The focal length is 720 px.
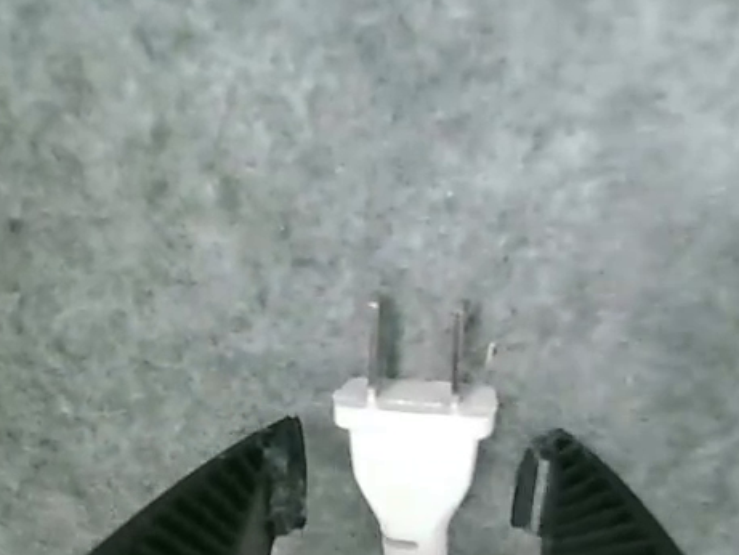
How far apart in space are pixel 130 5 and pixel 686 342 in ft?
0.30

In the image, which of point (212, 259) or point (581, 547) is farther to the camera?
point (212, 259)

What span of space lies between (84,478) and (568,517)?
90mm

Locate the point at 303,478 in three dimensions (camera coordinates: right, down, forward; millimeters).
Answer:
(-11, 33, 119)

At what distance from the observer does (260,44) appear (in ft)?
0.33

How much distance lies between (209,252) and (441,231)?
0.04 meters

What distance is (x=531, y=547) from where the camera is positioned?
0.12 metres

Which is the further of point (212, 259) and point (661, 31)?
point (212, 259)

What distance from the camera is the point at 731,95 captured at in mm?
94

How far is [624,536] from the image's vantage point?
0.303 feet

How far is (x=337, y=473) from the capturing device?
12.5 centimetres

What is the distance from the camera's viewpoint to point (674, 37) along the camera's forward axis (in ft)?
0.30

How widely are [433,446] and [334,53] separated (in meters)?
0.06

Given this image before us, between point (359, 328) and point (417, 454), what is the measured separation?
22 mm

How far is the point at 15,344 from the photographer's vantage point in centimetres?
12.6

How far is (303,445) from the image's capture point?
0.12 meters

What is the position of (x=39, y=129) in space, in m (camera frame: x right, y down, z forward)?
(-0.051, -0.023, 0.111)

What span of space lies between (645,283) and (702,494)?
0.04 metres

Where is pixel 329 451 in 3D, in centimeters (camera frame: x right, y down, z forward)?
(-0.7, 3.0, 12.4)

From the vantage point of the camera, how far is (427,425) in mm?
111
